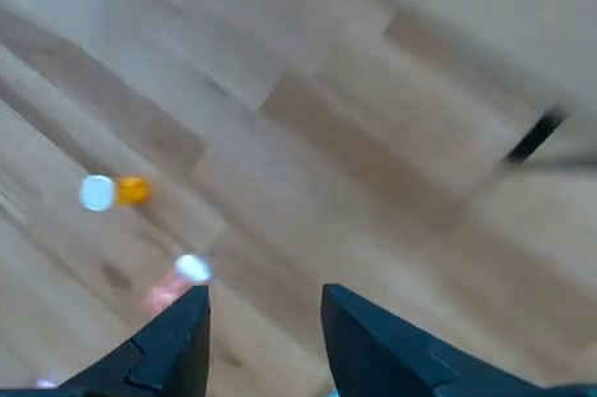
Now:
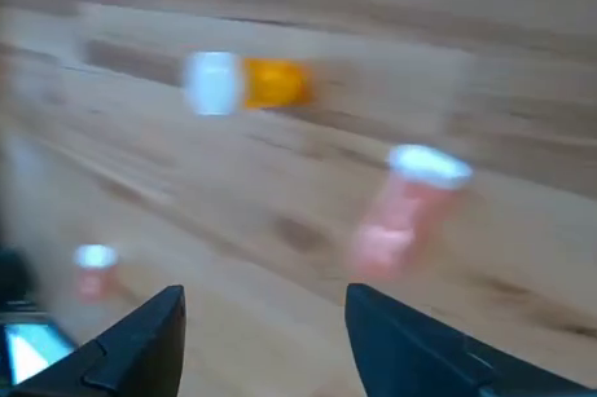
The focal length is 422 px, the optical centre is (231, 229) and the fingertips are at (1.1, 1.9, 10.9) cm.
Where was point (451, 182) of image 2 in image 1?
[201, 279]
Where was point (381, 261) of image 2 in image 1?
[156, 308]
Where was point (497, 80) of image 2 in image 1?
[233, 240]
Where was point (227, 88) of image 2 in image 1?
[107, 200]
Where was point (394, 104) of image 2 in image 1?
[188, 228]
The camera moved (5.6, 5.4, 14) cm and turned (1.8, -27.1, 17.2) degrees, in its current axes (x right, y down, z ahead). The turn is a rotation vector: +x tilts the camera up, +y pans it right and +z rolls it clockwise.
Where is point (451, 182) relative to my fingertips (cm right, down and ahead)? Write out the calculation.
Match in image 1: (201, 279)
Lens distortion: small
Corrected for the turn = (201, 279) rotated by (-1.8, 27.1, -17.2) degrees = (428, 273)
Parallax in y = 273 - 182 = 91 px
Pixels from centre = 273 - 229 = 44 px
Depth = (focal length * move down - pixels from centre * move ahead) / parallax = (422 * 5.4 - 44 * 14) / 91 = (2278.8 - 616) / 91 = 1662.8 / 91 = 18.3 cm
Right of the camera = (x - centre x) * depth / focal length = (451 - 231) * 18.3 / 422 = 9.5 cm
Down from the camera = (y - centre y) * depth / focal length = (182 - 229) * 18.3 / 422 = -2.0 cm
From the fingertips = (right, down, depth) - fingertips = (9.5, -2.0, 18.3) - (1.1, 1.9, 10.9) = (8.4, -3.9, 7.4) cm
Would closing now pinch that exact spot? no
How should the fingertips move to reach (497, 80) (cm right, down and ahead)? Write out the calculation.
Match in image 1: (233, 240)
Lens distortion: small
Corrected for the turn = (233, 240) rotated by (-1.8, 27.1, -17.2) degrees = (452, 221)
Parallax in y = 221 - 80 = 141 px
Pixels from centre = 221 - 229 = -8 px
Depth = (focal length * move down - pixels from centre * move ahead) / parallax = (422 * 5.4 - (-8) * 14) / 141 = (2278.8 - (-112)) / 141 = 2390.8 / 141 = 17.0 cm
Right of the camera: about 10.9 cm
Down from the camera: about -6.1 cm
From the fingertips = (right, down, depth) - fingertips = (10.9, -6.1, 17.0) - (1.1, 1.9, 10.9) = (9.8, -8.0, 6.1) cm
Would closing now pinch that exact spot? no
